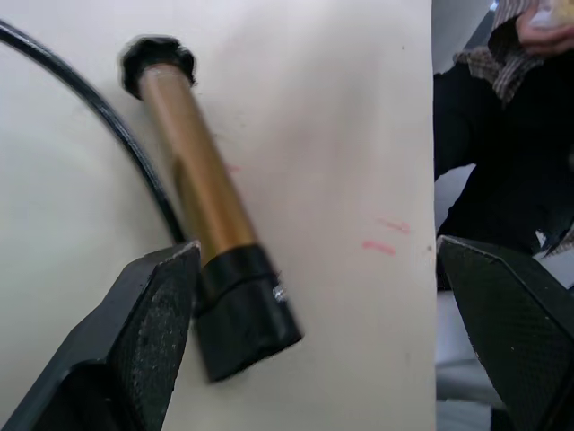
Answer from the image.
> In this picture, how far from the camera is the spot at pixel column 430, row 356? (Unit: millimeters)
About 167 millimeters.
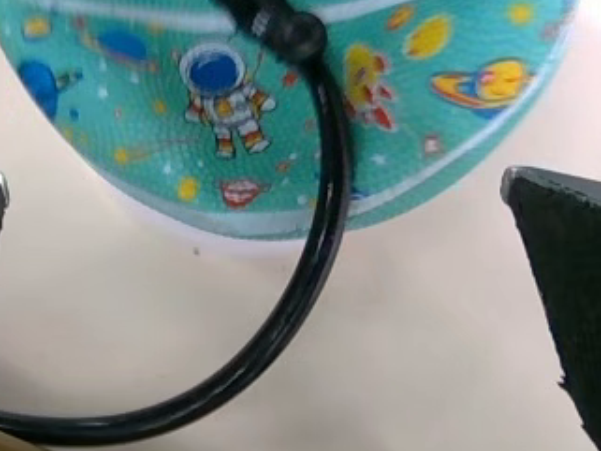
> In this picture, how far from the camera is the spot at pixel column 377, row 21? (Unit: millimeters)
About 181 millimeters.
